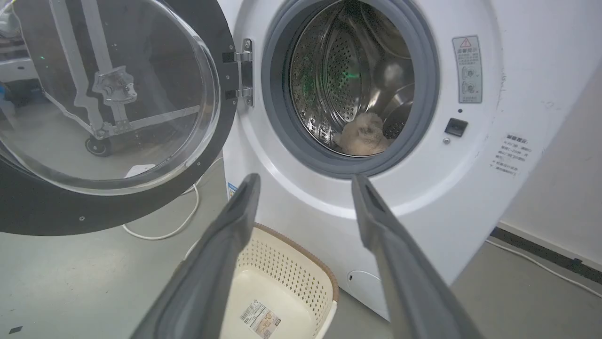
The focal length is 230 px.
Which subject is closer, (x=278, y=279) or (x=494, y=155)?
(x=494, y=155)

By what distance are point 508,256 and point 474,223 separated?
635 millimetres

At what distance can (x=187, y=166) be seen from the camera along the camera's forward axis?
1.520 ft

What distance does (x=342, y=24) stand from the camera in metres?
0.70

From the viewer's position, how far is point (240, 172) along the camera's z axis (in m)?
0.65

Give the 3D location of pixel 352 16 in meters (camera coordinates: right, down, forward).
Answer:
(0.156, -0.444, 0.664)

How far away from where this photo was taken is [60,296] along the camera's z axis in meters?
0.52

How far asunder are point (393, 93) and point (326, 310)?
23.87 inches

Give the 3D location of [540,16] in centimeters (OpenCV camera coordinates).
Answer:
(24.2, -15.2, 21.2)

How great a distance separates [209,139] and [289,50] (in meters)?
0.25

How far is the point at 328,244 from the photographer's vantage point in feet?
1.75

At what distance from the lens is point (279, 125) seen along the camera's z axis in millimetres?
515

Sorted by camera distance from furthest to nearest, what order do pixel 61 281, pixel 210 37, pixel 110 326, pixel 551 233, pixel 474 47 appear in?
pixel 551 233 → pixel 61 281 → pixel 110 326 → pixel 210 37 → pixel 474 47

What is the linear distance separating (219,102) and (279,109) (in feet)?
0.42

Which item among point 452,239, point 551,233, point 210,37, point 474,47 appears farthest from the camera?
point 551,233

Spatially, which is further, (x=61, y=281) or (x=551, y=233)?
(x=551, y=233)

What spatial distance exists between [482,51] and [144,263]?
2.739 feet

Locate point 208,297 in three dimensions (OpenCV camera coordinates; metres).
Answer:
(-0.024, 0.035, 0.060)

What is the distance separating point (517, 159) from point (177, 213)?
0.87 meters

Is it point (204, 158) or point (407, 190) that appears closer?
point (407, 190)

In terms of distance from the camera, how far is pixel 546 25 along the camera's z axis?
21.2cm

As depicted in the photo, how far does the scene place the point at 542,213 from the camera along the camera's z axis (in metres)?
0.68

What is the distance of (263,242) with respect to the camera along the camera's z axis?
57.8 cm
